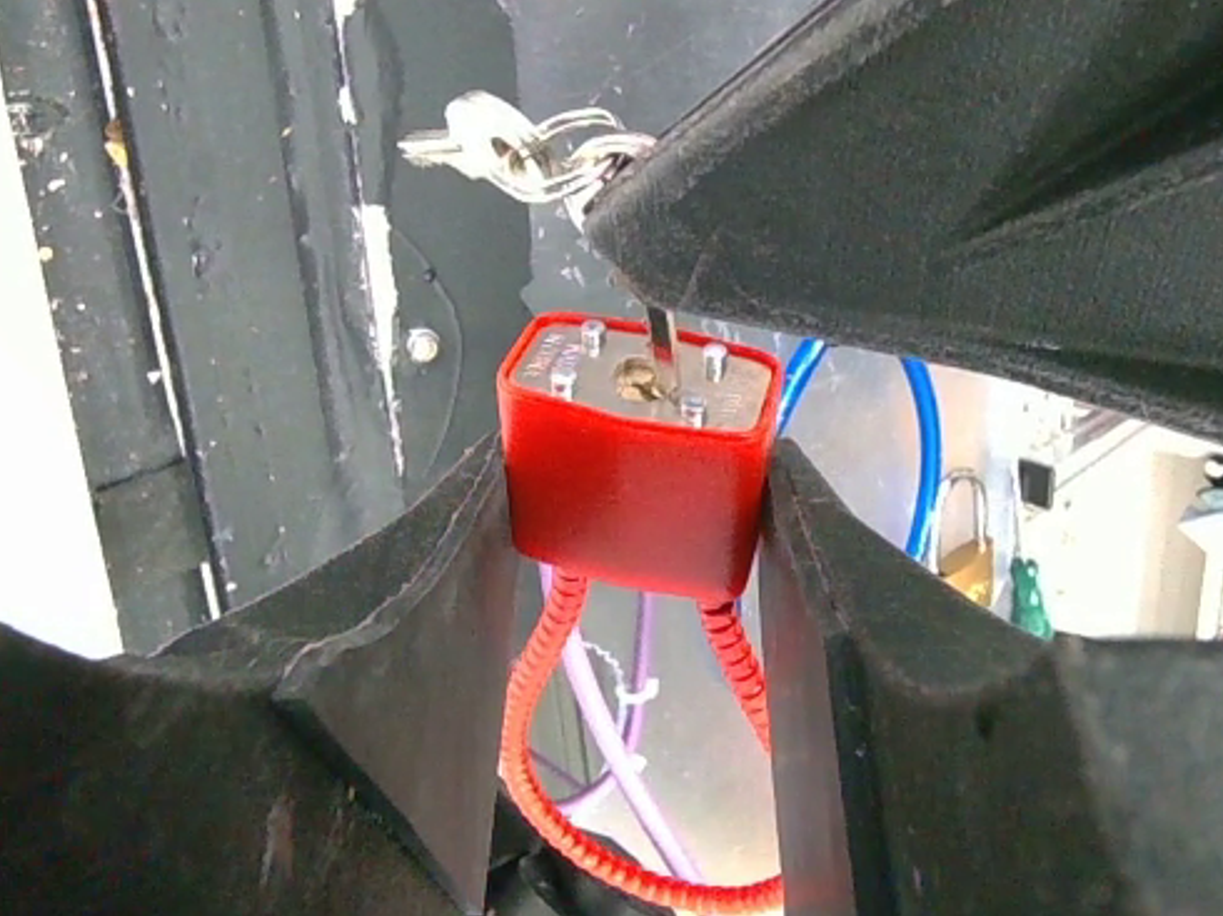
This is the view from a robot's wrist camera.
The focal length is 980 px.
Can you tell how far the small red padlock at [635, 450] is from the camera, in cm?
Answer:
11.5
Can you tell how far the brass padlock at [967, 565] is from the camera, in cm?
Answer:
62.0
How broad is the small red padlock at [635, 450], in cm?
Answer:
3.2
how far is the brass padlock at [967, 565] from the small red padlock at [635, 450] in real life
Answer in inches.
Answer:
21.8
